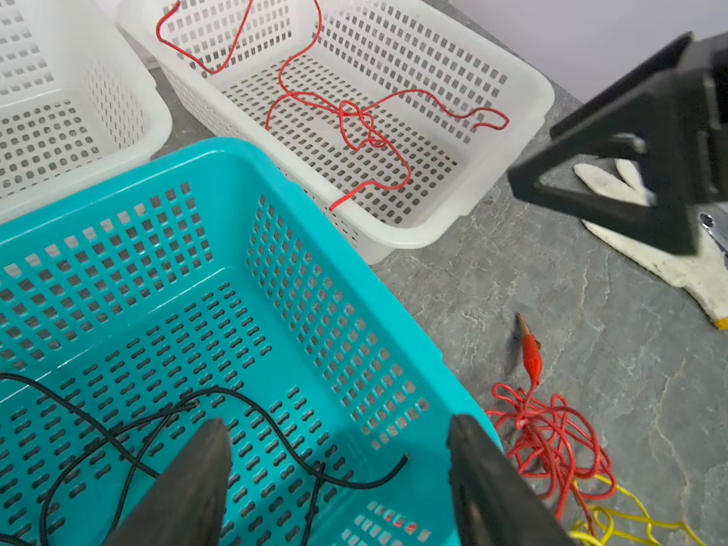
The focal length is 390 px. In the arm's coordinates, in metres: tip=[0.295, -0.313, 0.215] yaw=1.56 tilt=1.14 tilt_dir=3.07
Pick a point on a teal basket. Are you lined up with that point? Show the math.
Teal basket: pixel (185, 278)
Where the gripper would land if lowered straight down: (289, 509)
Error right in the image ≈ -0.092 m
Error up in the image ≈ 0.142 m
Image right, in the arm's axes = (cos(yaw), sin(yaw)) = (cos(1.56), sin(1.56)) = (0.011, 1.000)
Image up, in the arm's axes = (-sin(yaw), cos(yaw)) = (-1.000, 0.011)
Move = error right × image right + error up × image up = -0.092 × (0.011, 1.000) + 0.142 × (-1.000, 0.011) = (-0.143, -0.090) m
Goal = tip + move = (0.295, -0.313) + (-0.143, -0.090) = (0.152, -0.403) m
Distance to move = √((-0.143)² + (-0.090)²) = 0.169 m
Lined up (within 0.02 m)? 0.169 ≥ 0.02, so no
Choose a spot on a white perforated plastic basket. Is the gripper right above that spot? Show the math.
White perforated plastic basket: pixel (391, 45)
Where the gripper would land if lowered straight down: (289, 509)
Error right in the image ≈ 0.093 m
Error up in the image ≈ 0.411 m
Image right, in the arm's axes = (cos(yaw), sin(yaw)) = (cos(1.56), sin(1.56)) = (0.011, 1.000)
Image up, in the arm's axes = (-sin(yaw), cos(yaw)) = (-1.000, 0.011)
Move = error right × image right + error up × image up = 0.093 × (0.011, 1.000) + 0.411 × (-1.000, 0.011) = (-0.410, 0.098) m
Goal = tip + move = (0.295, -0.313) + (-0.410, 0.098) = (-0.115, -0.215) m
Distance to move = √((-0.410)² + 0.098²) = 0.422 m
Lined up (within 0.02 m)? 0.422 ≥ 0.02, so no
